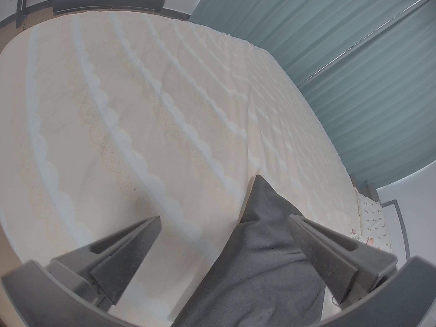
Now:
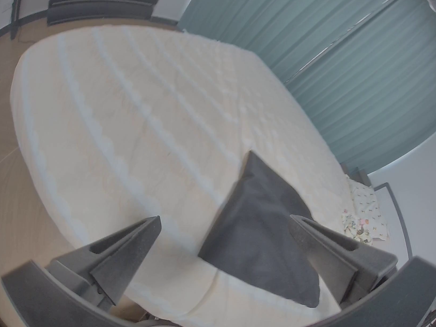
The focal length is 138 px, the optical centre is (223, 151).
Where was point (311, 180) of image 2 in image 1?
[324, 202]
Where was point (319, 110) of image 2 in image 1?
[333, 117]
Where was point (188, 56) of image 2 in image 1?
[188, 47]
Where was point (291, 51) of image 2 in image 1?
[307, 52]
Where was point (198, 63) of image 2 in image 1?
[200, 55]
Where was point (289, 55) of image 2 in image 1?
[304, 57]
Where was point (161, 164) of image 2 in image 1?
[122, 206]
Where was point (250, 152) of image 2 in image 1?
[257, 177]
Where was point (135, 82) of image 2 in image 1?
[105, 78]
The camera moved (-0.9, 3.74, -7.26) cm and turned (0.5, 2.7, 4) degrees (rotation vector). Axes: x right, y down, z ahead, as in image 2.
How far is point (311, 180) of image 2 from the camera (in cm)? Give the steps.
Match in image 1: (324, 202)
Lens distortion: too large to triangulate
Estimated depth ≈ 45.4 cm
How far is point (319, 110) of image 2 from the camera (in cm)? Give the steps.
Match in image 1: (333, 117)
Lens distortion: too large to triangulate
Estimated depth ≈ 134.5 cm
